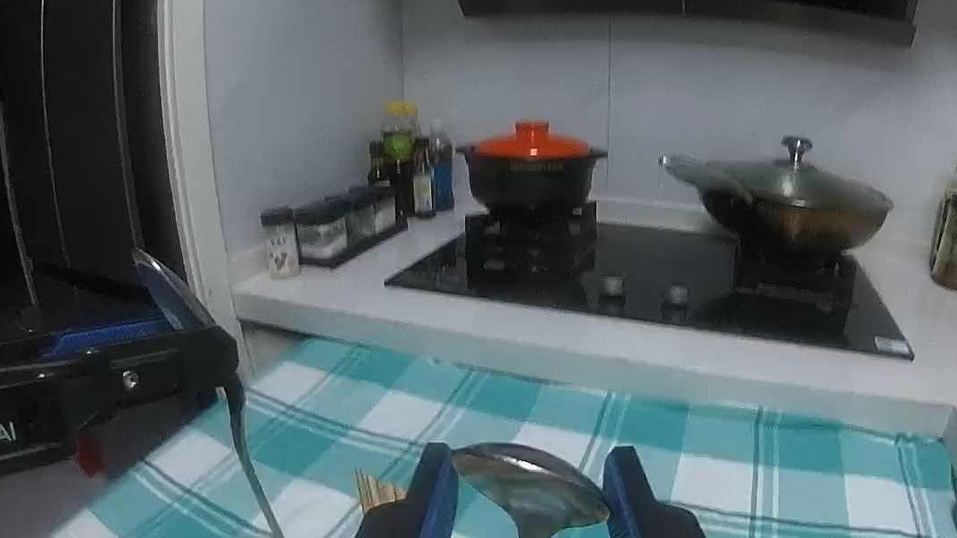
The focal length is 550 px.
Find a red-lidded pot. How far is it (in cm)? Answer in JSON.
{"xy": [528, 169], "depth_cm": 80.2}
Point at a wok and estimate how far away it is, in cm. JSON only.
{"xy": [786, 205], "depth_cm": 63.4}
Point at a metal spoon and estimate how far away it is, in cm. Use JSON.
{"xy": [544, 491], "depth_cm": 11.8}
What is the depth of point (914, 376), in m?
0.535
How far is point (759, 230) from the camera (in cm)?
69.8
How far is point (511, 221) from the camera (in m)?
0.886
